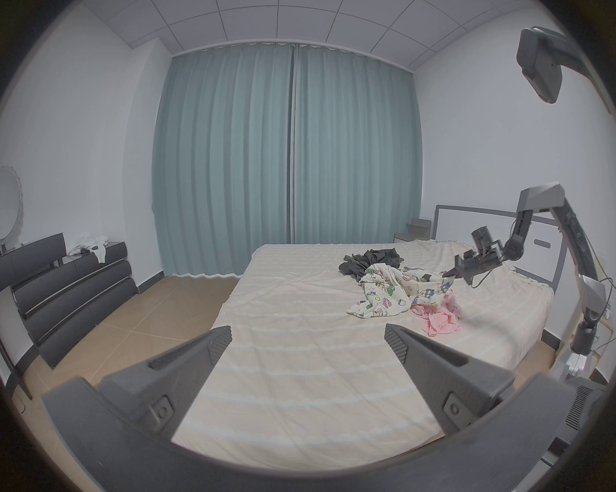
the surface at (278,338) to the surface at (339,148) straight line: 1.8 metres
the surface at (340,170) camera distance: 1.7 metres
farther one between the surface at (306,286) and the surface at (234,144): the surface at (234,144)
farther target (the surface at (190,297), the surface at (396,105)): the surface at (396,105)
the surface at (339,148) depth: 1.6 metres
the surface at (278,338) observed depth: 0.4 metres
